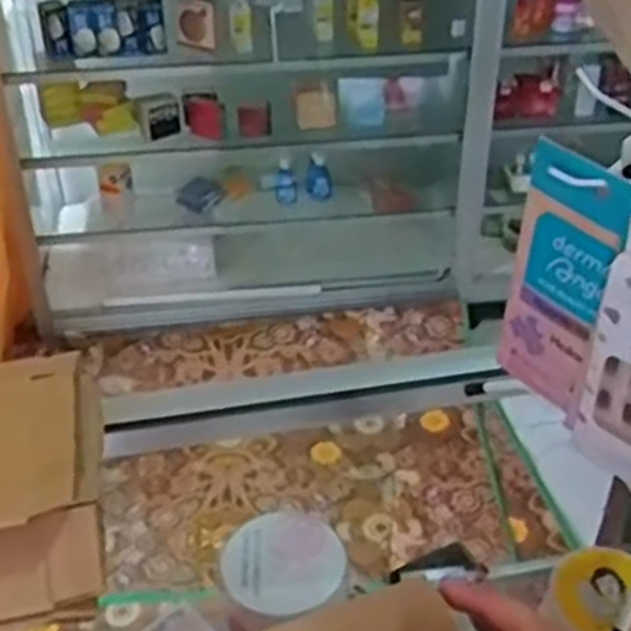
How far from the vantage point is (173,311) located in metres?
2.042

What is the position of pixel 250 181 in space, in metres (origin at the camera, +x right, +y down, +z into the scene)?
(-0.137, -0.283, 2.003)

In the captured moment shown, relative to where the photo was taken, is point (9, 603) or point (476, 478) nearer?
point (9, 603)

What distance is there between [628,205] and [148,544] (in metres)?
1.454

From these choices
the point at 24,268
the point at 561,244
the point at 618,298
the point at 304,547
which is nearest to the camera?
the point at 618,298

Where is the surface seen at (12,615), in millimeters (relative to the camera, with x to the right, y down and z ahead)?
(-153, 151, 490)

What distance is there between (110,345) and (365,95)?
2.431ft

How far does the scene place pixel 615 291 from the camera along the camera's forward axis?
16.44 inches

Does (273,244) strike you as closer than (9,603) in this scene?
No

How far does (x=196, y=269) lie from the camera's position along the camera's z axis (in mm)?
2042

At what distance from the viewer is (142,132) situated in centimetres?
190.8

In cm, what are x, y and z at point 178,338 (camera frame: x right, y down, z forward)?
(-28.4, 4.6, 199.4)

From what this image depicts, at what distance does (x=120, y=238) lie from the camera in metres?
2.006

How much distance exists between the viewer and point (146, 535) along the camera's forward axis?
5.648 ft

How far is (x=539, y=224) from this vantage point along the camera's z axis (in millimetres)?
466

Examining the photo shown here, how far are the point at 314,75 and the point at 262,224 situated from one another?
0.362 m

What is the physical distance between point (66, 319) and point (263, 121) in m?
0.592

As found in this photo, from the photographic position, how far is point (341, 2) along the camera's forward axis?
1.798 metres

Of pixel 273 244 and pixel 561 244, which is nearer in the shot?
pixel 561 244

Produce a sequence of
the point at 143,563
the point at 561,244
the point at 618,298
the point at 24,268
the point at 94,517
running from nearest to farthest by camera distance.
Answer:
the point at 618,298, the point at 561,244, the point at 94,517, the point at 143,563, the point at 24,268

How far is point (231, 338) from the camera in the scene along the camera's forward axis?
199.3 centimetres

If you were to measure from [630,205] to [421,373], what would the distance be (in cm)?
25.8

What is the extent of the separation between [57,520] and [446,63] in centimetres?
164.4
